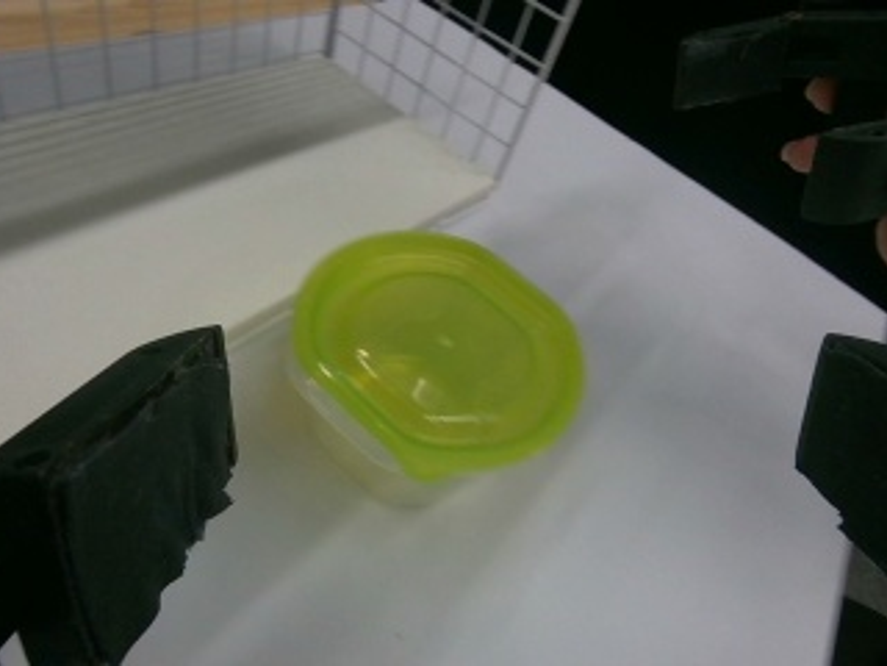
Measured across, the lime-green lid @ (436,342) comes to 10.1 cm.
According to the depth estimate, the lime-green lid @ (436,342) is 21.5 cm from the camera.
